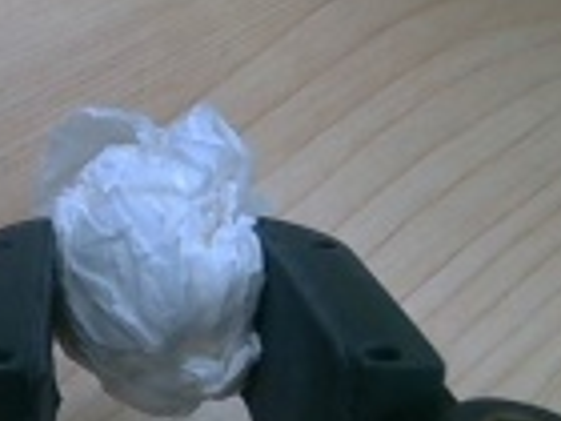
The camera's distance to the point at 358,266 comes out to 3.8 in.
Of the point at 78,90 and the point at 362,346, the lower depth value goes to the point at 362,346.
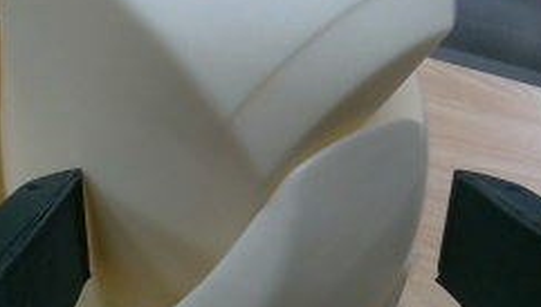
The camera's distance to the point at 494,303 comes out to 3.3 in.
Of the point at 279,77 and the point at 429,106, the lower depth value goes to the point at 279,77.
